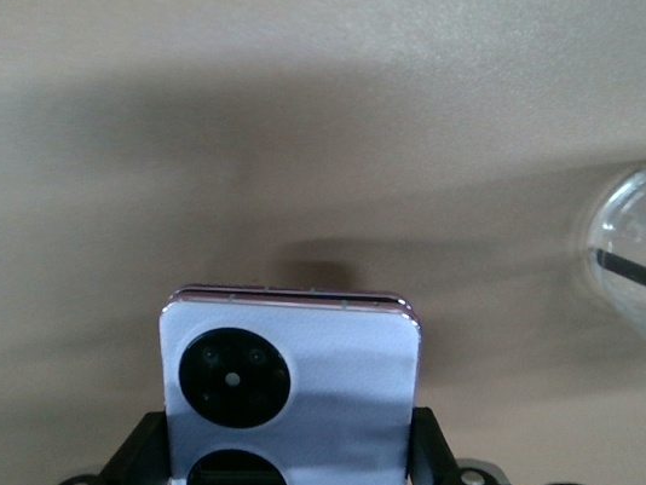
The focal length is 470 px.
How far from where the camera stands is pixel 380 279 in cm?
18.4

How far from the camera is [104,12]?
6.01 inches

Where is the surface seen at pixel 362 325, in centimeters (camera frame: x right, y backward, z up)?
(1.1, -13.3, -2.4)

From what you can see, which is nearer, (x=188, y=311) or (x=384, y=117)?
(x=188, y=311)

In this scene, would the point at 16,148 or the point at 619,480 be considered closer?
the point at 16,148

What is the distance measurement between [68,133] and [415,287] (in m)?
0.140

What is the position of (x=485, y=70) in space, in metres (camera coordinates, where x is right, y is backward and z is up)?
(0.055, -0.159, 0.058)

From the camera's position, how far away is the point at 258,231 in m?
0.178

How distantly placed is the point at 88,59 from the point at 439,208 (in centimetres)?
13.3

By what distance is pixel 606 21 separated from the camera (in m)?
0.153

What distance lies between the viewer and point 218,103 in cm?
16.2

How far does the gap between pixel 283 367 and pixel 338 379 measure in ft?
0.054

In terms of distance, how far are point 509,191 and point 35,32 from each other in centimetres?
17.2

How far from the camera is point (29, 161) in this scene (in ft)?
0.553

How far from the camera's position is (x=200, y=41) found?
6.13 inches

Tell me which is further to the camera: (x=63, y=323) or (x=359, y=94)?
(x=63, y=323)

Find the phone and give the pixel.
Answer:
(290,415)

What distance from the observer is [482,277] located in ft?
0.602
